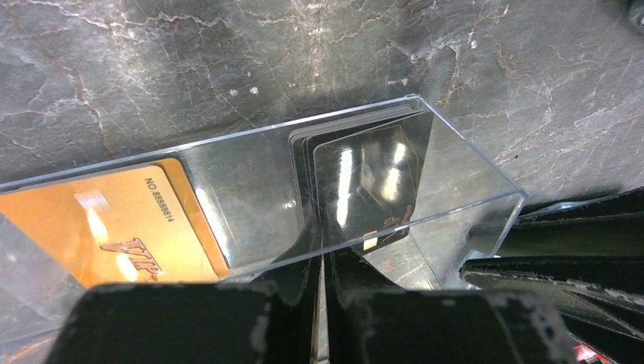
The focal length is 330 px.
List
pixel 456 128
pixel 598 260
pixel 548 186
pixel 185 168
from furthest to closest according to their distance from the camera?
pixel 548 186, pixel 456 128, pixel 185 168, pixel 598 260

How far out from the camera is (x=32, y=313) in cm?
16.1

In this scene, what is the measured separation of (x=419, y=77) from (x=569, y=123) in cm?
11.6

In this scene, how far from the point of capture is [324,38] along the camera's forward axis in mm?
113

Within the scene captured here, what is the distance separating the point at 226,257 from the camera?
170 millimetres

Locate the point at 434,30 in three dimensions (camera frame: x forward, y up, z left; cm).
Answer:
(12.3, 5.8, -4.0)

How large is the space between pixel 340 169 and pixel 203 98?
0.211ft

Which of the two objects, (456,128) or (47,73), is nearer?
(47,73)

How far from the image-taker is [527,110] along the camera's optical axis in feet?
0.561

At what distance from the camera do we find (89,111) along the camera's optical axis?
105 mm

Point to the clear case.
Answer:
[456, 174]

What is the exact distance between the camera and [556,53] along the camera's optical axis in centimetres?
15.0

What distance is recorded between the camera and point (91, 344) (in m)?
0.030

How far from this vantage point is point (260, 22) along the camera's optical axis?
0.103 metres

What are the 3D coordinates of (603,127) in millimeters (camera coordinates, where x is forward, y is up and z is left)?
(203, 35, -172)

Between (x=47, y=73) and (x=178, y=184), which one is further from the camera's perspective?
(x=178, y=184)

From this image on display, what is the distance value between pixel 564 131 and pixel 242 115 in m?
0.187

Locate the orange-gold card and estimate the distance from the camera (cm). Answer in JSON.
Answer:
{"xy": [115, 227], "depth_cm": 13.4}

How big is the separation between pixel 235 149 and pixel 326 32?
57 millimetres
